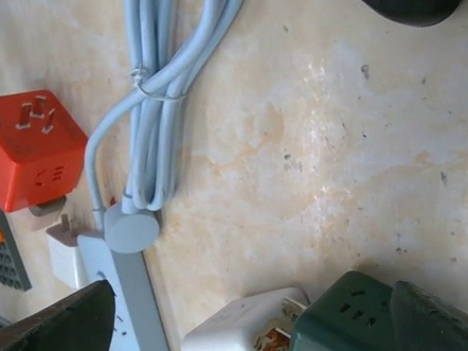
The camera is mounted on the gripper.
> Pushing the cube near (27, 140) from its left side in the image, would it travel toward the edge or the middle of the photo?
(A) the middle (B) the edge
(A)
> If the photo were cut vertically halfway between the cube near (27, 140) and the white charger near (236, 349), would the cube near (27, 140) be on the left or right piece?
(A) left (B) right
(A)
